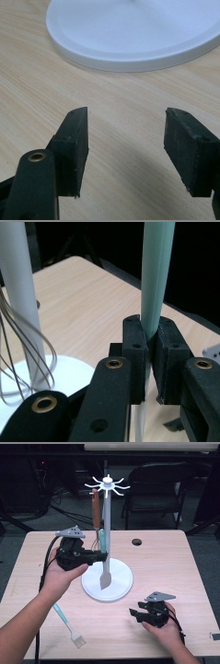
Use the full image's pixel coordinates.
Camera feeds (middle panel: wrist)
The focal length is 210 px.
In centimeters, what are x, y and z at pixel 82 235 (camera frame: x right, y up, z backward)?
(-18.7, 66.5, -146.0)

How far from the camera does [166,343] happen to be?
8.4 centimetres

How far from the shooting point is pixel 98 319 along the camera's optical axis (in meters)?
0.487

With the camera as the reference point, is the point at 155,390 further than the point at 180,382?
Yes

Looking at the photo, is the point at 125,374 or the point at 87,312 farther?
the point at 87,312

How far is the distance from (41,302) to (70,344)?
0.140 meters

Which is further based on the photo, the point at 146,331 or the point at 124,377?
the point at 146,331

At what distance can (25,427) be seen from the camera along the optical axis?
2.13 inches

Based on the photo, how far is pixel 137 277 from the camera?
1668 millimetres

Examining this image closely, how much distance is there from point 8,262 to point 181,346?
0.427 feet

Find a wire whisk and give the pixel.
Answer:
(7, 348)

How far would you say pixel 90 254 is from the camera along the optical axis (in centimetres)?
151.4

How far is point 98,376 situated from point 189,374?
0.032m

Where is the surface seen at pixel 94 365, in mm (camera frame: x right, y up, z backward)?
(-28, -64, -403)

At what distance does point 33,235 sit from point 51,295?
1.788 metres

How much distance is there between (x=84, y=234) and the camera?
57.38 inches

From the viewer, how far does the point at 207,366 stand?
2.82 inches

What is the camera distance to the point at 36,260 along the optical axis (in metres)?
1.783
